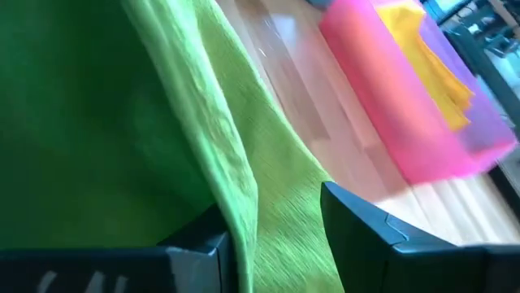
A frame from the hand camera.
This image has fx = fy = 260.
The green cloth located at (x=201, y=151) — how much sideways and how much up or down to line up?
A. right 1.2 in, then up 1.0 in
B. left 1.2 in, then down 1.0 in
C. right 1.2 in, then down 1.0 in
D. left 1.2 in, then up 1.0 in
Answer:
D
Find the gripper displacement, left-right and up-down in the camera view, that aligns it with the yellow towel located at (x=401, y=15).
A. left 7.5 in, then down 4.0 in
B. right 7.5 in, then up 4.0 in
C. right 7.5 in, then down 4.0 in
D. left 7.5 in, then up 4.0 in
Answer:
B
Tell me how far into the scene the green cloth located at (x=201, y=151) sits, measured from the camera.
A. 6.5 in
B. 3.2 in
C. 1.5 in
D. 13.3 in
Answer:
B
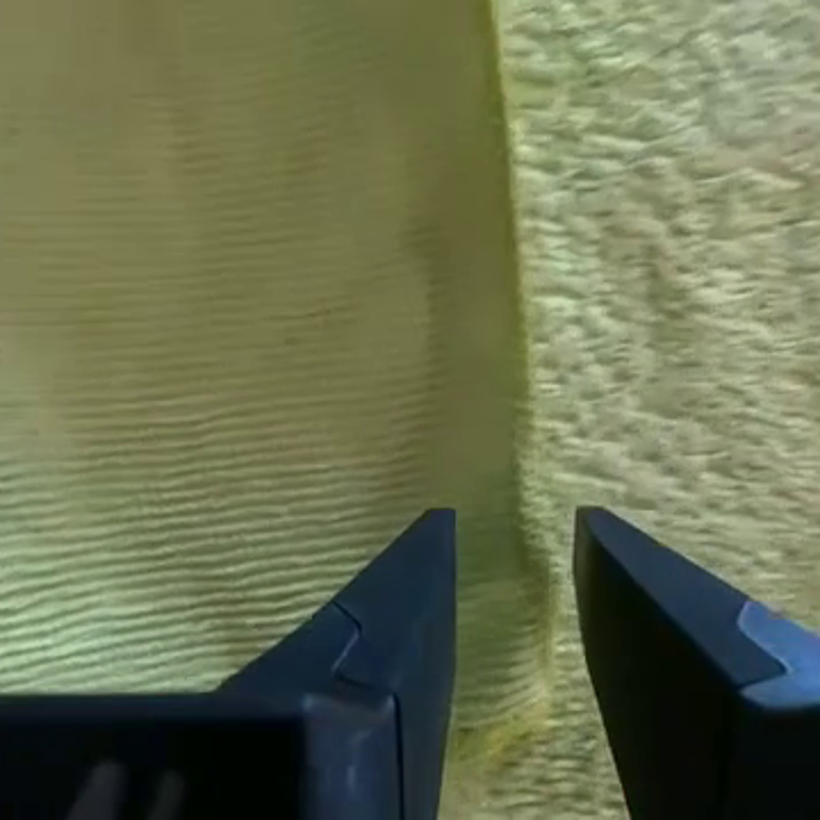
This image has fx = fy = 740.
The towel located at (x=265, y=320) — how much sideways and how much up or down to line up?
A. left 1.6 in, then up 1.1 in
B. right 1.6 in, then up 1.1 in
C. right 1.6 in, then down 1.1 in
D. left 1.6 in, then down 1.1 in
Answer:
A
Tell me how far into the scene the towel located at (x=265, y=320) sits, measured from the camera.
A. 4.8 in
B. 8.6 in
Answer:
A
